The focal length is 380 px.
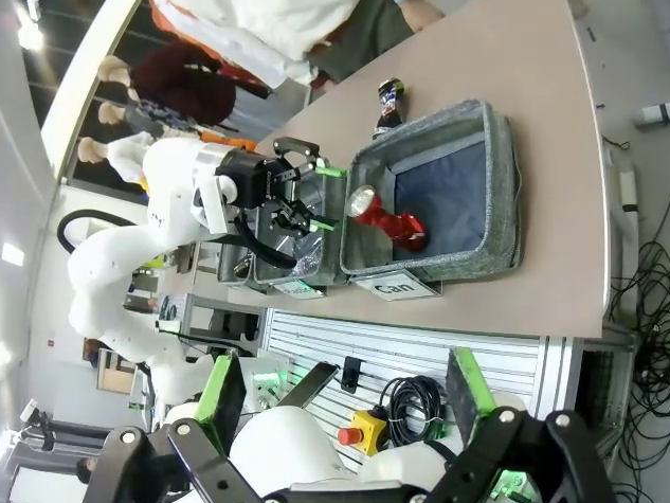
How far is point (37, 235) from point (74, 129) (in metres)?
1.555

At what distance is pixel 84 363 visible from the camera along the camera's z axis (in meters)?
4.705

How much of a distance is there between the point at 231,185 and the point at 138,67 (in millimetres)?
1825

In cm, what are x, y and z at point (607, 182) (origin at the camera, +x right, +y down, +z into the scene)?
(32.0, -8.3, 36.8)

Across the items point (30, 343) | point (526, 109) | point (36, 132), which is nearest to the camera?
point (526, 109)

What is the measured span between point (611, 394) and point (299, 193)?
1.147 meters

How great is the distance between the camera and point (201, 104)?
2.018 metres

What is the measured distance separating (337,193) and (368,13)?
510 millimetres

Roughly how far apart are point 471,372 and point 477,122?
17.97 inches

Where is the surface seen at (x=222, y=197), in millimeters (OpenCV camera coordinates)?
(-149, -72, 493)

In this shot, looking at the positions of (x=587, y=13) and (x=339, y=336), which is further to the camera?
(x=587, y=13)

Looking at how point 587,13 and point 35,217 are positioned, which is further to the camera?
point 35,217

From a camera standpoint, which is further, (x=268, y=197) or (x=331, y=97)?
(x=331, y=97)

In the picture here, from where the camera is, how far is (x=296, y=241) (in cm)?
91.5

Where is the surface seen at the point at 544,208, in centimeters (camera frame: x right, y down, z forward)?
(26.2, -5.5, 42.9)

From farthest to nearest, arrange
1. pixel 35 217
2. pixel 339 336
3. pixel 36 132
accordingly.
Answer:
pixel 35 217 → pixel 36 132 → pixel 339 336

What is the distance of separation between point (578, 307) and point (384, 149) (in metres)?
0.401

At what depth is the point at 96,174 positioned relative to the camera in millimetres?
4953

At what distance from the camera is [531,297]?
423 mm

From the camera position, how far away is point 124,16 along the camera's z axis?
4.363 meters

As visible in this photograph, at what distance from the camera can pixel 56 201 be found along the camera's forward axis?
4585mm

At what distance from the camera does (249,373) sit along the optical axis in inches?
43.47

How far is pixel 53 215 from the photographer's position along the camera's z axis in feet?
14.906
